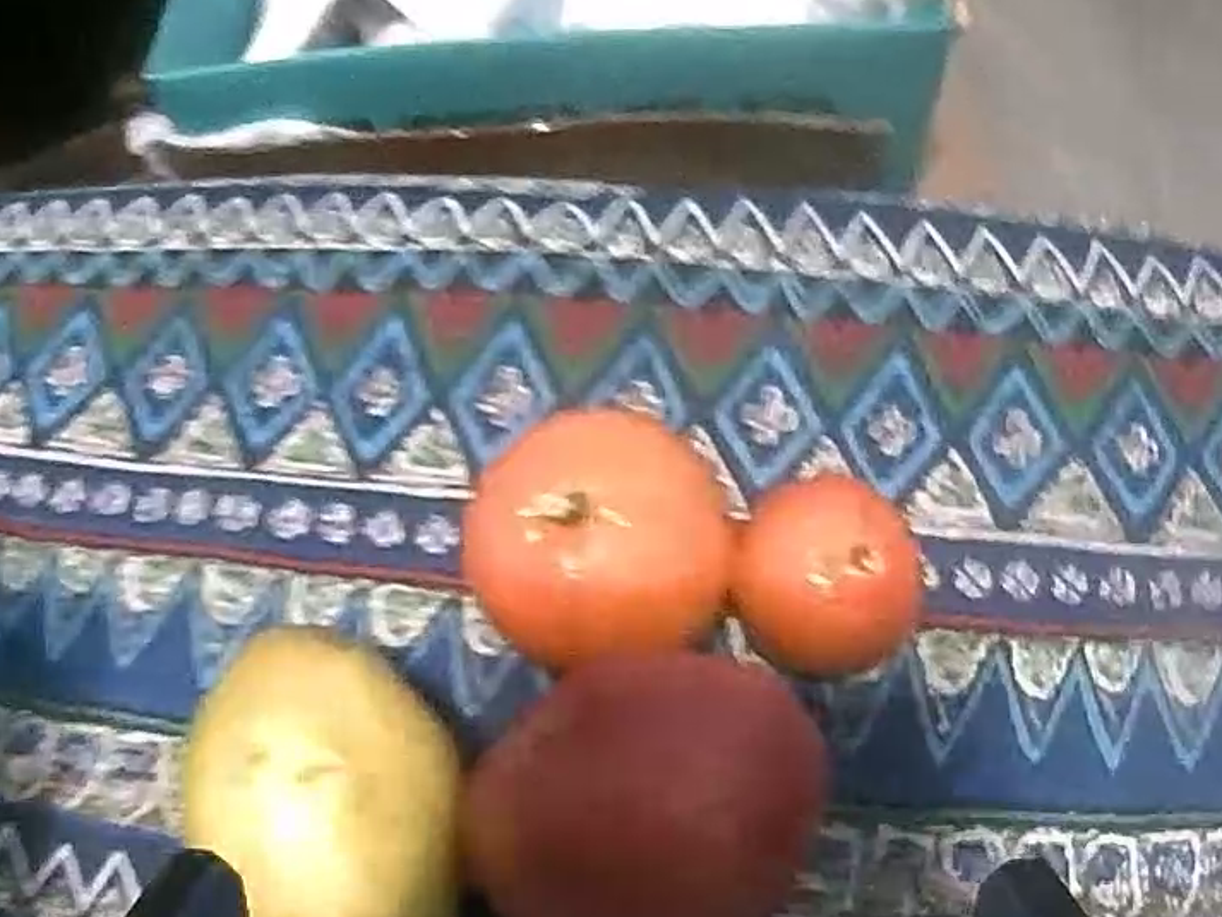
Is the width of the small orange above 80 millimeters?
no
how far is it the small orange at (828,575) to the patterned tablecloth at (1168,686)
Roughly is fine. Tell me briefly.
I get 107 millimeters.
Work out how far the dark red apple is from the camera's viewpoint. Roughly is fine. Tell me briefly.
The depth is 187 millimeters.
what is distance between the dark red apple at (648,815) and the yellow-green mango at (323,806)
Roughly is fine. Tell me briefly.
Just about 65 millimeters.
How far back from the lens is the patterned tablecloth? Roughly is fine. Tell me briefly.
The depth is 254 millimeters.
